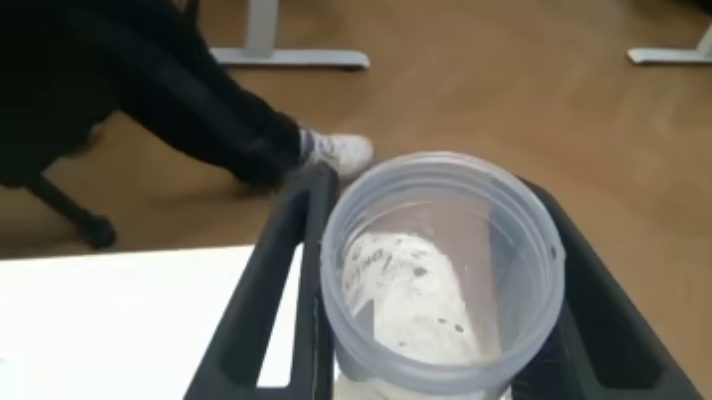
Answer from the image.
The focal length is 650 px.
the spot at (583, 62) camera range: 199.0 cm
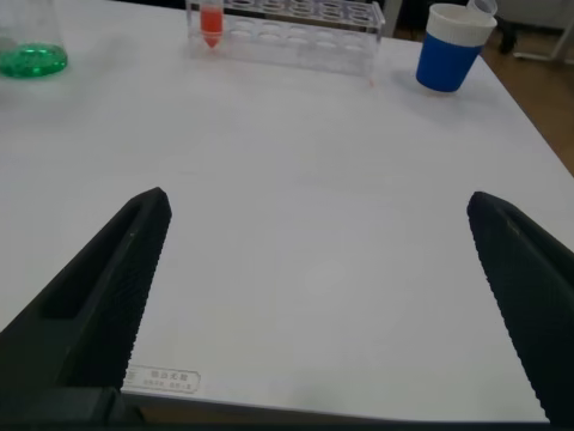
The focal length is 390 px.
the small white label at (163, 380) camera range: 21.4 cm
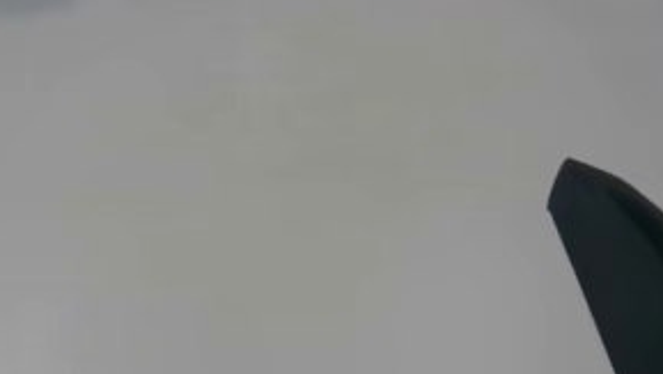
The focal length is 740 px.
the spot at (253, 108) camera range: 37.6 cm
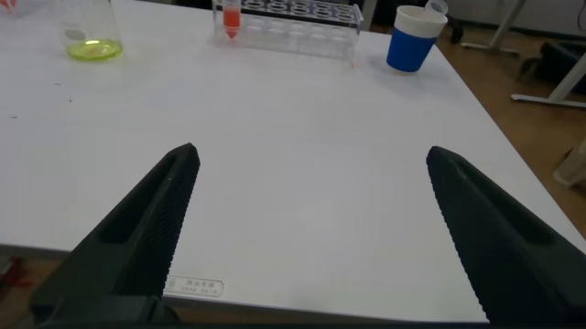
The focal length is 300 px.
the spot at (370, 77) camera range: 48.6 cm
